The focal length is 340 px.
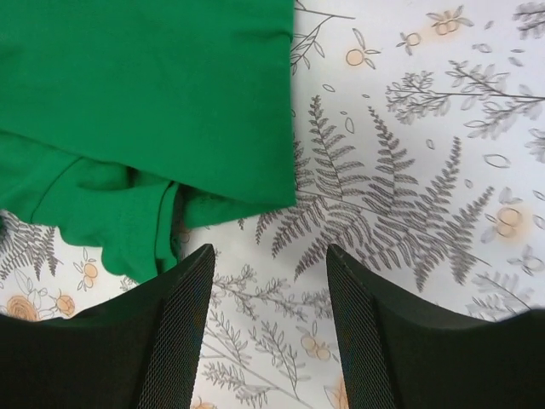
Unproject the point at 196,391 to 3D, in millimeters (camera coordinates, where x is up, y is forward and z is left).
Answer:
(-128, 232, 53)

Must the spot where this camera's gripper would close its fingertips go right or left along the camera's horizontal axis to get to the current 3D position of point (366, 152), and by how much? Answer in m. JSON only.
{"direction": "right", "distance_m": 0.050}

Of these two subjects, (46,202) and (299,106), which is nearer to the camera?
(299,106)

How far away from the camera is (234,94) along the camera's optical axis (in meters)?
0.167

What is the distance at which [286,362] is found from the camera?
20.4 cm

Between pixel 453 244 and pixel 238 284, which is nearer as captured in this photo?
pixel 453 244

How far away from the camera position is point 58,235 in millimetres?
256

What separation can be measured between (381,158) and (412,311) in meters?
0.108

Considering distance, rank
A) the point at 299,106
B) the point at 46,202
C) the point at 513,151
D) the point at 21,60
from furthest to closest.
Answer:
the point at 46,202
the point at 21,60
the point at 299,106
the point at 513,151

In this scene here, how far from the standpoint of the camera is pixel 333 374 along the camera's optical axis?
0.195 m

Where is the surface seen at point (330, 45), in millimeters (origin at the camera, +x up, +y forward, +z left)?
(83, 170, -30)

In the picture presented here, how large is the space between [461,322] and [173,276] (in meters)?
0.078

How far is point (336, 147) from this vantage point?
0.176 meters

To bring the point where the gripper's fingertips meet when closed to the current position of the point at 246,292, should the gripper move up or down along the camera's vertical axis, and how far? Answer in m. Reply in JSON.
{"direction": "down", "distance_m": 0.033}

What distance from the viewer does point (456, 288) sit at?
166 mm

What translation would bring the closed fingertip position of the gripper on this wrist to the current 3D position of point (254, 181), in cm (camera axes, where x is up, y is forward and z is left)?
(3.3, 2.4, 0.8)

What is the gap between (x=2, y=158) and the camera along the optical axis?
9.24 inches

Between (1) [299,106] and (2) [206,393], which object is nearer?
(1) [299,106]

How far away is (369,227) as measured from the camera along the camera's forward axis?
0.177 m

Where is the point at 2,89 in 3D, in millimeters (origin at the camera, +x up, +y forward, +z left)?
(76, 211, 172)

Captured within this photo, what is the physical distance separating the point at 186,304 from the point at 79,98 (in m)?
0.152

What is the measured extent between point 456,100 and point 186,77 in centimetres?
13.2

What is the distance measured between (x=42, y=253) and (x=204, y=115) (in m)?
0.195

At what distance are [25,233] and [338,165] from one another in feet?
0.840

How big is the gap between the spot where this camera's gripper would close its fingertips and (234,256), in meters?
0.062

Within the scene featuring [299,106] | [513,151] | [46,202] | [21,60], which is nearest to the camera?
[513,151]

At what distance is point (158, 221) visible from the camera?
179 millimetres
